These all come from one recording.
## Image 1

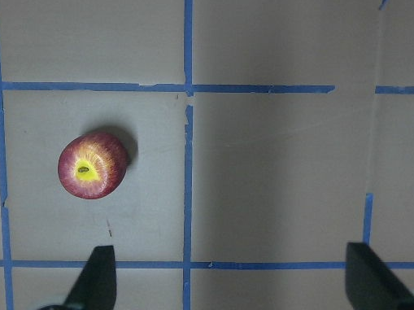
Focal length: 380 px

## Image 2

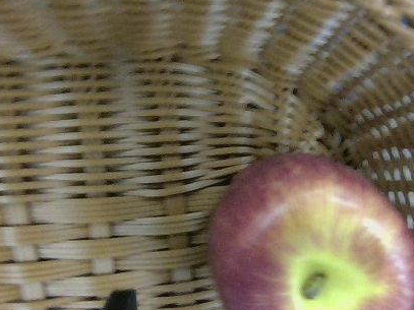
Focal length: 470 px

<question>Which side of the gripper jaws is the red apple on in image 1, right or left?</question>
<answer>Left.</answer>
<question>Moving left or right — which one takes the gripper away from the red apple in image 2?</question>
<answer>Left.</answer>
